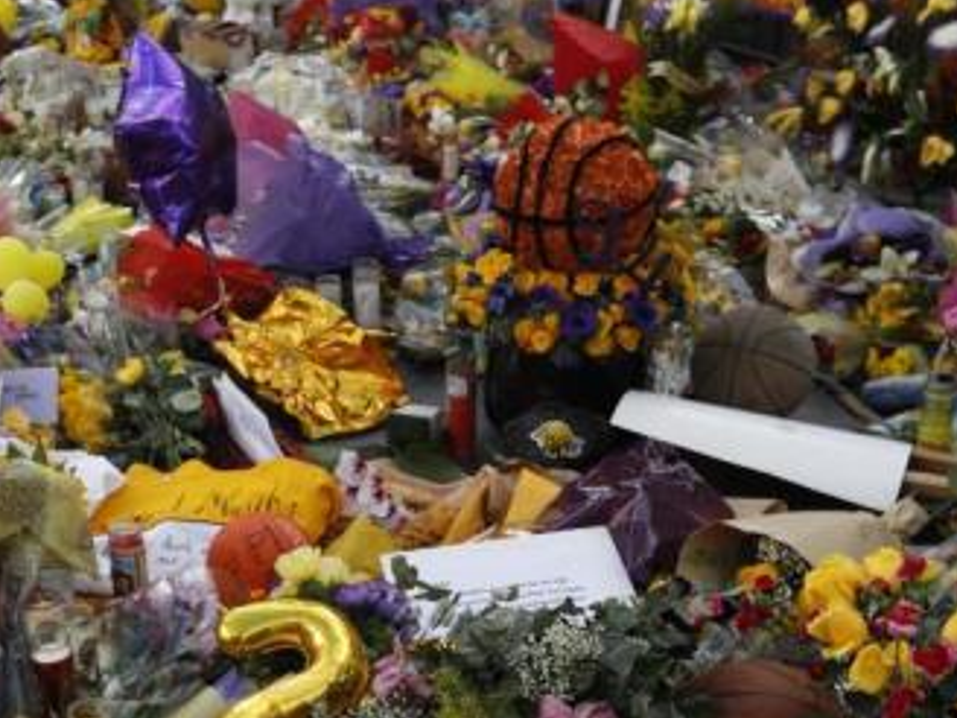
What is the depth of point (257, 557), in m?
3.385
